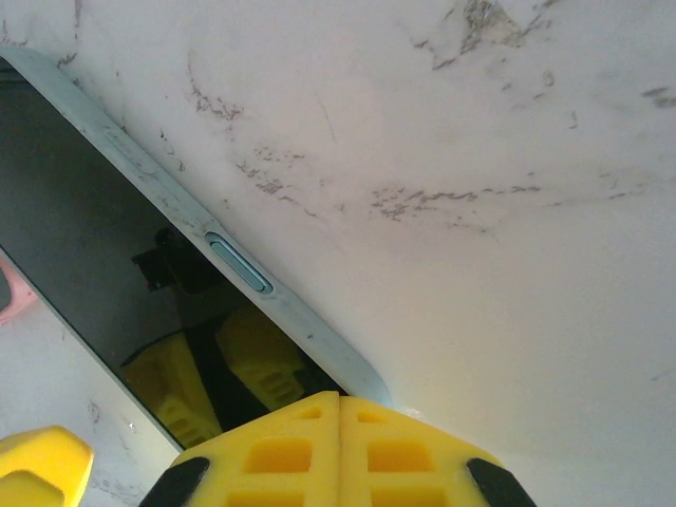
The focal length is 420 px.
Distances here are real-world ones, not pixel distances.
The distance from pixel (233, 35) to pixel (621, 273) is 87 mm.
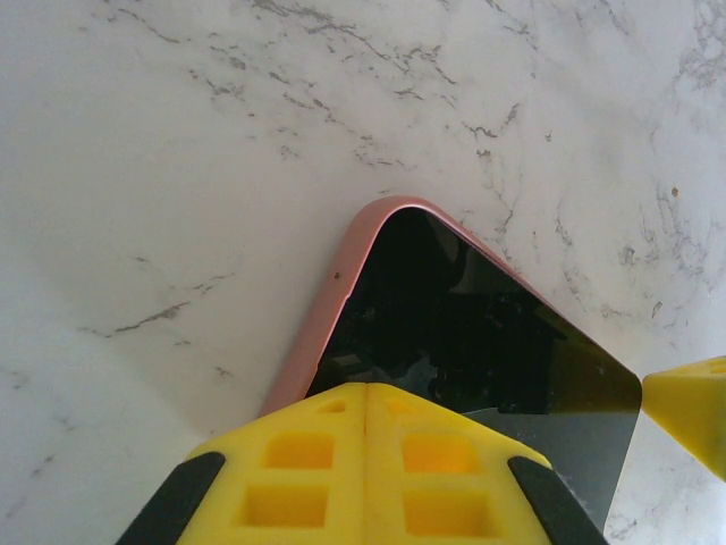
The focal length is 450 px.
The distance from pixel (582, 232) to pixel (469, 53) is 88 mm.
